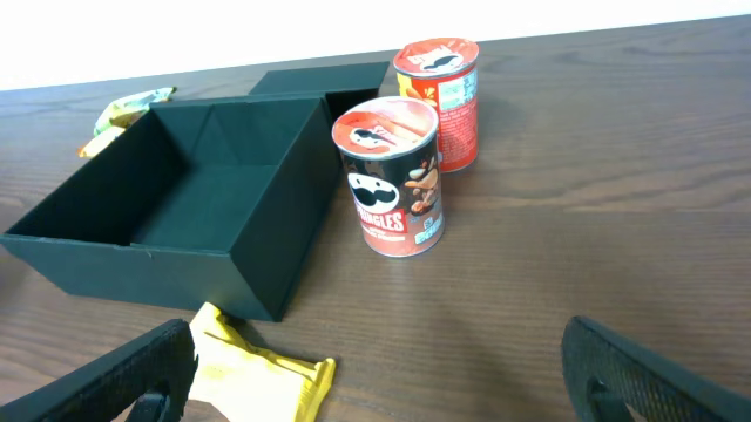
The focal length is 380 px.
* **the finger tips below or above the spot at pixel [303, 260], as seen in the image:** below
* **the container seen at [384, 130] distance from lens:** 25.0 cm
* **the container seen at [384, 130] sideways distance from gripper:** right: 0.7 cm
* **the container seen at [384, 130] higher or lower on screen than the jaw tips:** higher
